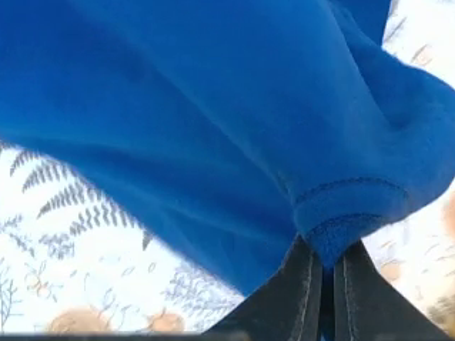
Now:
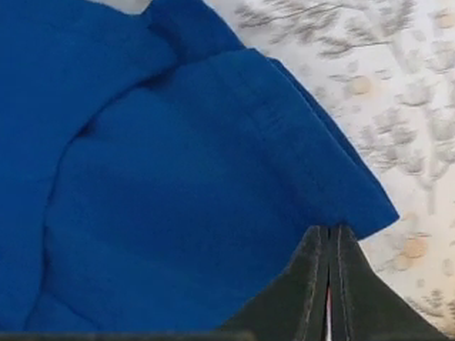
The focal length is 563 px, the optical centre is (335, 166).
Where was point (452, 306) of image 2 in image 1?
hidden
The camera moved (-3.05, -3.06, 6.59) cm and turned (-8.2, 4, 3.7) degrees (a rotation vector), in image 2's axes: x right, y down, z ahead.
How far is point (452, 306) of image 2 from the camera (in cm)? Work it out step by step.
In image 1: hidden, so can't triangulate
Depth ≈ 31.9 cm
